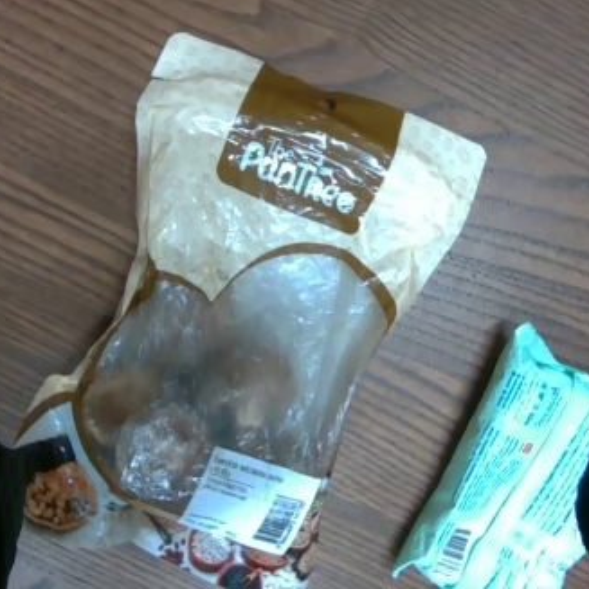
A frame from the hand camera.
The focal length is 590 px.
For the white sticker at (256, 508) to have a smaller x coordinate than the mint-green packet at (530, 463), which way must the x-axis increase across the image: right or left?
Right.
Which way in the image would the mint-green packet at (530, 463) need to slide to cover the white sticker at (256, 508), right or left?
Left.
